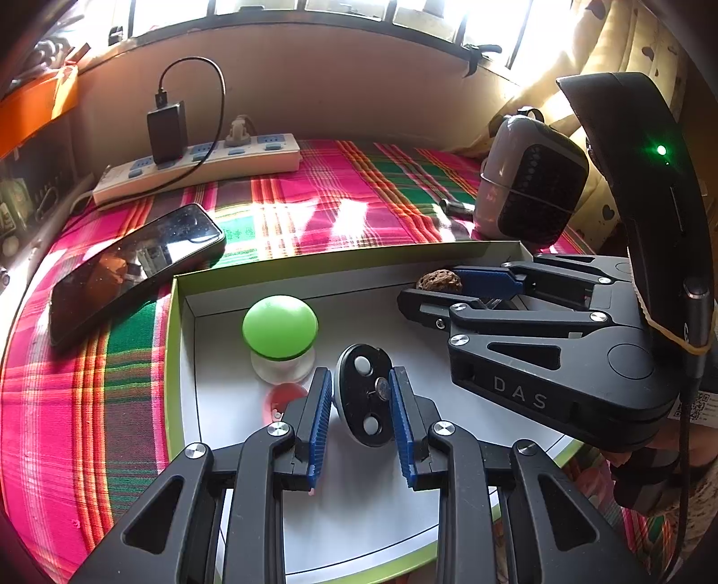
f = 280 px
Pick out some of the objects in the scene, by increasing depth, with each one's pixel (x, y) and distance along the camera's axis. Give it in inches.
1. white tray with green rim: [362, 523], 3.7 in
2. red round object: [276, 402], 4.3 in
3. jar with green lid: [280, 333], 4.5 in
4. gray portable speaker: [534, 177], 7.5 in
5. black power adapter: [167, 127], 7.6 in
6. white power strip: [269, 154], 9.9 in
7. white plug: [239, 135], 9.9 in

